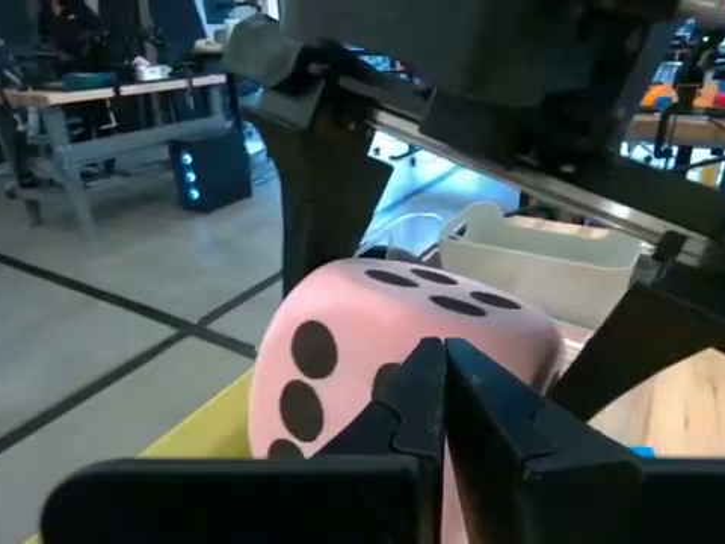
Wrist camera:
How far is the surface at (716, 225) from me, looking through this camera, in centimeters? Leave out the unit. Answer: 10.4
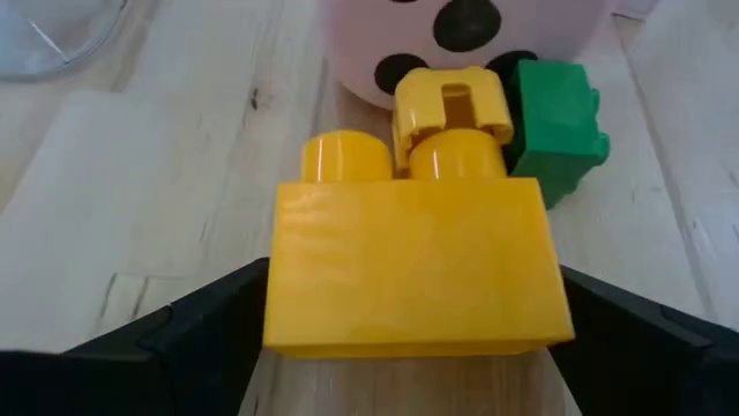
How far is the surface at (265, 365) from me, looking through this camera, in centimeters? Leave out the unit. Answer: 9.7
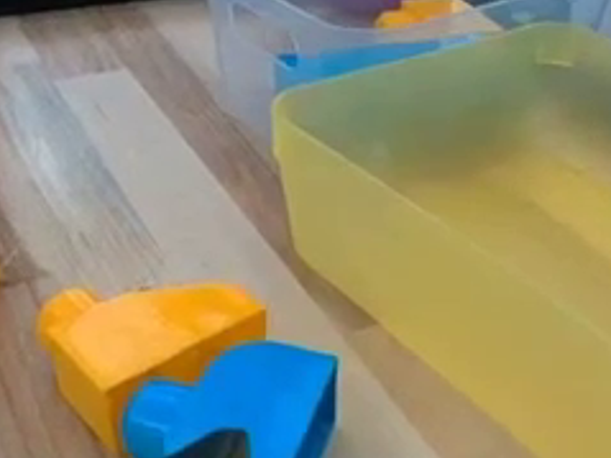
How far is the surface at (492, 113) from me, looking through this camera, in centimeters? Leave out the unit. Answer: 44.0
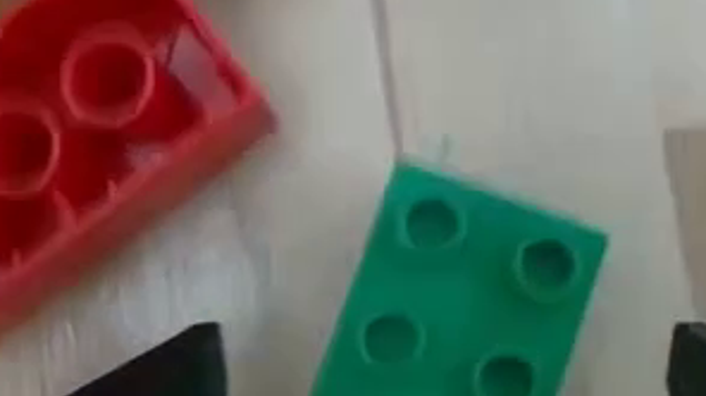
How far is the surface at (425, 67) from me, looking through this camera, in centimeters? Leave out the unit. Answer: 12.8
